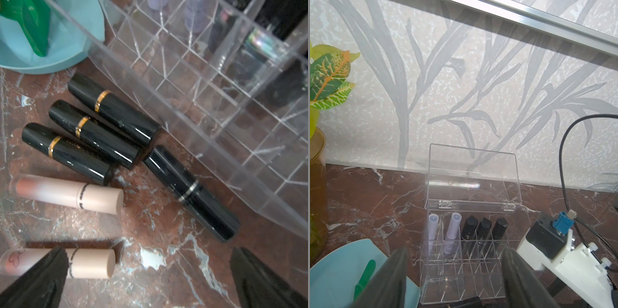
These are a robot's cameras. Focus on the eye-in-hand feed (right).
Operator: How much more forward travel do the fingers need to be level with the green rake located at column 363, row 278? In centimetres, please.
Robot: The gripper's remaining advance to be level with the green rake located at column 363, row 278 is 10 cm.
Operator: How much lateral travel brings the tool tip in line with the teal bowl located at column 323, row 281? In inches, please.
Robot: The lateral shift required before the jaws line up with the teal bowl located at column 323, row 281 is 7 in left.
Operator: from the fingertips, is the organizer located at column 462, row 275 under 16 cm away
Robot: no
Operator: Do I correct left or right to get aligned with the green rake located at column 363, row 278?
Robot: In this image, the green rake located at column 363, row 278 sits on the gripper's left.
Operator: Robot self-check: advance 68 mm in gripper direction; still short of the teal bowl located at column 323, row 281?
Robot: yes
